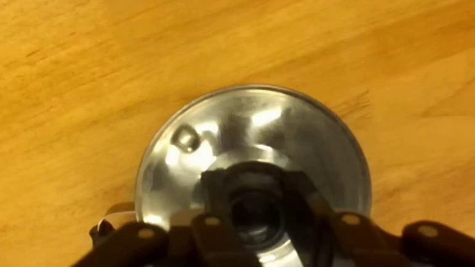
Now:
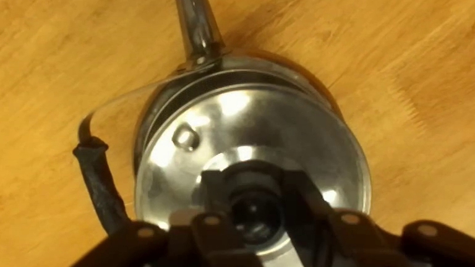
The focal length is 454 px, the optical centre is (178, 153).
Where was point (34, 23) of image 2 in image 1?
[70, 104]
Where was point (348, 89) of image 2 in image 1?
hidden
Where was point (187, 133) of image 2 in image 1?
moved
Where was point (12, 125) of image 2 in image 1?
[30, 175]
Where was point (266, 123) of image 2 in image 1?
moved
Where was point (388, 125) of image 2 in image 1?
hidden
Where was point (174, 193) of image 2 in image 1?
moved
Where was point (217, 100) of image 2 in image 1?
moved
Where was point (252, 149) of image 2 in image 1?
moved
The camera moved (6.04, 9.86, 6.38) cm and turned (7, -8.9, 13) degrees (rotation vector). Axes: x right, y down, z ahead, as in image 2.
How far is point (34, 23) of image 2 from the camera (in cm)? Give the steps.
Match in image 1: (70, 104)
Lens distortion: small
With the camera's turn undone = (70, 104) rotated by (-7, 8.9, -13) degrees = (140, 177)
Shift in y = 177 - 23 = 154 px
Pixels from centre = 177 - 153 = 24 px
Depth = (focal length × move down - pixels from centre × move ahead) / shift = (454 × 9.86 - 24 × 6.38) / 154 = (4476.44 - 153.12) / 154 = 4323.32 / 154 = 28.1 cm
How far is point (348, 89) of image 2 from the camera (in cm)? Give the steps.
Match in image 1: hidden, so can't triangulate
Depth ≈ 27.5 cm
